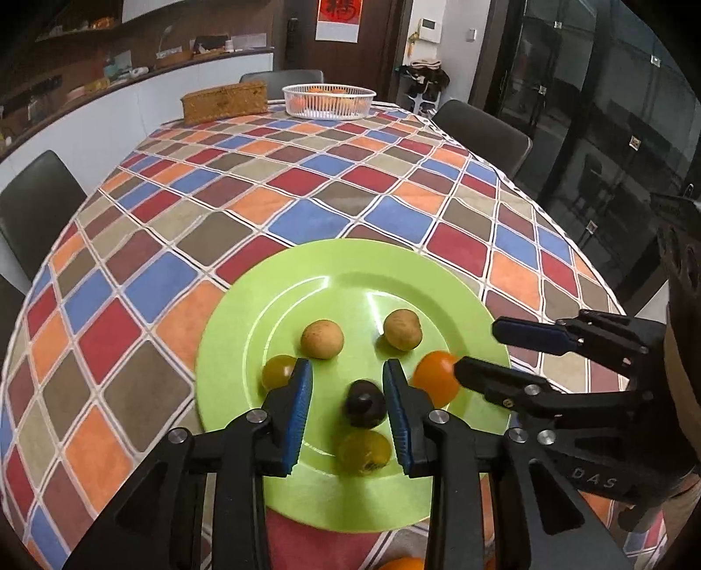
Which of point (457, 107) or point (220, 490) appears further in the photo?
point (457, 107)

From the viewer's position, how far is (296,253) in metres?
0.22

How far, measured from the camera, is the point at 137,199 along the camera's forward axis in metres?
0.30

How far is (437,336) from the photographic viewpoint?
0.20 m

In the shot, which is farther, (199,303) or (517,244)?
(517,244)

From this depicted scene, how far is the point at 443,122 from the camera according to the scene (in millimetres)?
638

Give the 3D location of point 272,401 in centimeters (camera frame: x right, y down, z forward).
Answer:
(-2.9, 3.9, 9.5)

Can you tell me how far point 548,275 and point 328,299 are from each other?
0.29 metres

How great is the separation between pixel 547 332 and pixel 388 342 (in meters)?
0.11

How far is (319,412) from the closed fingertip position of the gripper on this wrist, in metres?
0.05

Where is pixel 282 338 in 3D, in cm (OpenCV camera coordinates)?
(-4.6, 2.8, 18.6)

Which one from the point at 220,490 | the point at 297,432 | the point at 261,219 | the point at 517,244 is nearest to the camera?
the point at 220,490

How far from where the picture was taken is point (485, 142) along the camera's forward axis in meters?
0.52

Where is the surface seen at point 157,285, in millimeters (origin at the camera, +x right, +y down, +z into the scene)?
(-180, -12, 209)

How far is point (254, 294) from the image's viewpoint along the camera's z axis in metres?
0.19

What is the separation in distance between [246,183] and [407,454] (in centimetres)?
37.0

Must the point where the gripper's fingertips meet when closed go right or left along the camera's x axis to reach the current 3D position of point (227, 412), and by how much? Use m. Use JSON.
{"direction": "left", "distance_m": 0.071}

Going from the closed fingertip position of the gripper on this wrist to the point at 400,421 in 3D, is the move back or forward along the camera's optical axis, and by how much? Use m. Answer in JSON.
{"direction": "back", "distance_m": 0.049}

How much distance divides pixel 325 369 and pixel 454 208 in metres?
0.29

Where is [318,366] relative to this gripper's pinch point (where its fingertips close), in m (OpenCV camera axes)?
(-0.019, 0.011, 0.046)

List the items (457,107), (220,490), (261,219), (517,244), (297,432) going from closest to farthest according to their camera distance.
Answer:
(220,490)
(297,432)
(261,219)
(517,244)
(457,107)

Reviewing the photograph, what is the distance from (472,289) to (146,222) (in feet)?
1.30

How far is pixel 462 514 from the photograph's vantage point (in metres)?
0.04

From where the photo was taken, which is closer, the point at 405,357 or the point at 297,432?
the point at 297,432

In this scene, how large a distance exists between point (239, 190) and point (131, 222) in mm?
163

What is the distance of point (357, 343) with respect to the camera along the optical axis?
190 millimetres

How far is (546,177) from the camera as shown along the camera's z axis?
1072 mm
